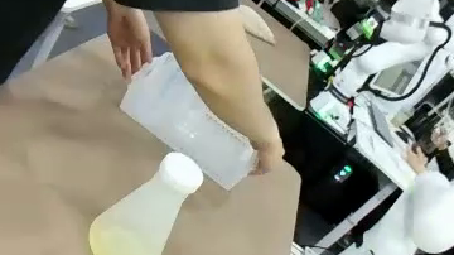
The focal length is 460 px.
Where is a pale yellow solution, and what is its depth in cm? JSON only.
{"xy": [121, 250], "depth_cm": 56.5}
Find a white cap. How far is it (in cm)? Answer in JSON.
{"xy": [180, 172], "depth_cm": 51.7}
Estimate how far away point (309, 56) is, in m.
2.623
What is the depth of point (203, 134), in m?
0.838
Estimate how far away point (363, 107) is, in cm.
245.1
